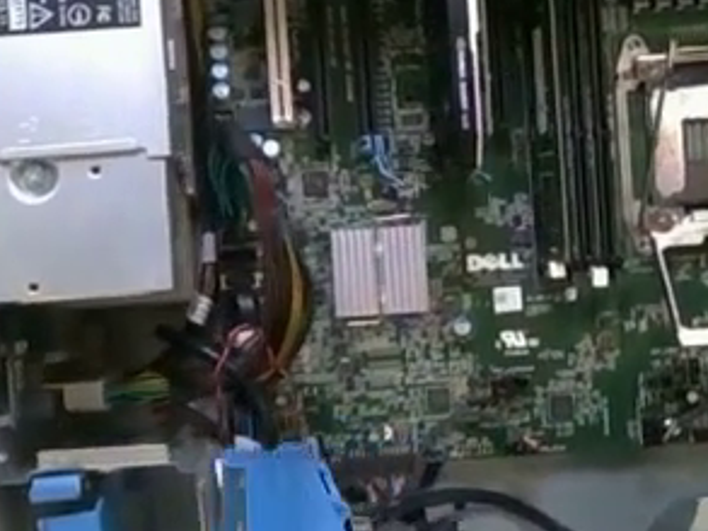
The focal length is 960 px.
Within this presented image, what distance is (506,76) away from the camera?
48.4 centimetres

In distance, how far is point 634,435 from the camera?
48.3cm

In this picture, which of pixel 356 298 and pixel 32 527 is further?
pixel 356 298

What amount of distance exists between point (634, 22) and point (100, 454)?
335 millimetres

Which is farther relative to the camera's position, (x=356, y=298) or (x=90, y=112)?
(x=356, y=298)

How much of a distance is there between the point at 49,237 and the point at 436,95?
9.05 inches

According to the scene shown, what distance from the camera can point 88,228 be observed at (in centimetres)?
31.4

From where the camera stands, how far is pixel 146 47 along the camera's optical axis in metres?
0.32

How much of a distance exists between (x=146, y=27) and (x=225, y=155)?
0.12 meters

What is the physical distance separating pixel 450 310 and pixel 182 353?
0.459 ft

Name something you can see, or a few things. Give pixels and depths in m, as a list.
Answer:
- motherboard [542,129]: 0.479 m

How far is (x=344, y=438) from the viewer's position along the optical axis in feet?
1.55

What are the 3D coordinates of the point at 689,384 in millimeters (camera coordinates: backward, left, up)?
(-481, -160, -59)

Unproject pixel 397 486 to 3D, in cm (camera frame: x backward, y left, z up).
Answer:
(-47.2, -2.1, -10.9)

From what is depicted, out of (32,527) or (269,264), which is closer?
(32,527)

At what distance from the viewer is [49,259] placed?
31.1cm

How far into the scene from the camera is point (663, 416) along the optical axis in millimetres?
484

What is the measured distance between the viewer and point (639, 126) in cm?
48.9
